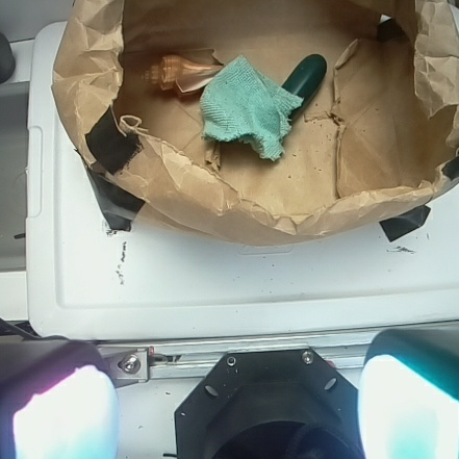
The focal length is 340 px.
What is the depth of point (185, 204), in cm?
17.7
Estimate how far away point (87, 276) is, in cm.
29.3
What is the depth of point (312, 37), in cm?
29.7
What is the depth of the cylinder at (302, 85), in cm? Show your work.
Real span ≈ 2.6 cm
Opposite edges: (289, 76), (314, 95)
Span in pixels = √((314 - 289)² + (95 - 76)²) = 31 px
Depth = focal length × real span / span in pixels = 340 × 2.6 / 31 = 28.5 cm
